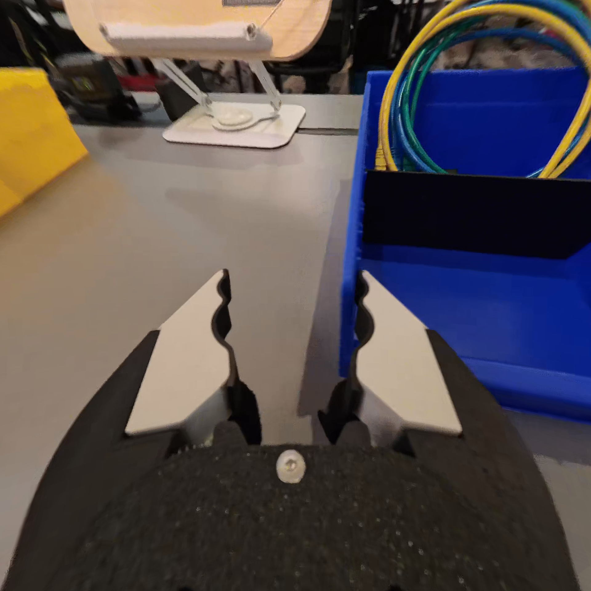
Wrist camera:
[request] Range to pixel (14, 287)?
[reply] Around 24.7 cm.
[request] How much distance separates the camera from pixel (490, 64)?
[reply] The depth is 253.7 cm.
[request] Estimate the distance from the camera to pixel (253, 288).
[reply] I'd say 23.2 cm.
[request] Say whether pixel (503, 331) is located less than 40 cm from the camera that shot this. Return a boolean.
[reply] True
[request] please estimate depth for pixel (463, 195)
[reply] Roughly 19.3 cm.
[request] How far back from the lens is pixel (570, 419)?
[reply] That's 13.9 cm.
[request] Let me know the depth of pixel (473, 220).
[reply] Estimated at 20.9 cm.
